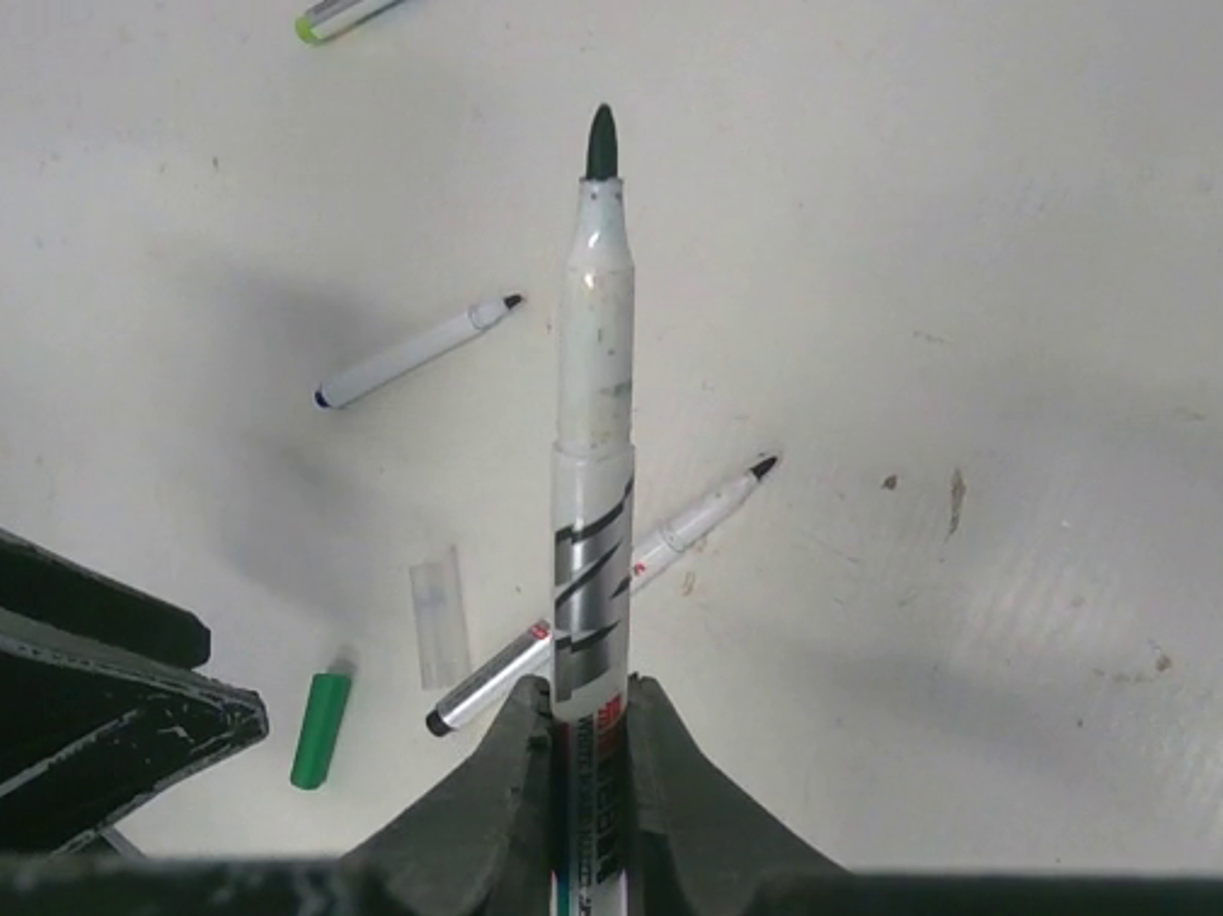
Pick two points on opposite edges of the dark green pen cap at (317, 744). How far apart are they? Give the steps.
Real size ≈ 4.0 cm
Opposite edges: (308, 787), (333, 674)
Apparent size = √((333 - 308)² + (787 - 674)²) = 116 px
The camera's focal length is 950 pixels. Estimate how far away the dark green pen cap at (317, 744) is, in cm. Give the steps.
Distance = focal length · real size / apparent size = 950 · 4.0 / 116 = 32.8 cm
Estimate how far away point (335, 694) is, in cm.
31.9
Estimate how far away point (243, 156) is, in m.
0.366
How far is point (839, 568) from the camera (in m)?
0.239
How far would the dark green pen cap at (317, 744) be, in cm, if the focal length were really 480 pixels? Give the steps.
Distance = focal length · real size / apparent size = 480 · 4.0 / 116 = 16.6 cm
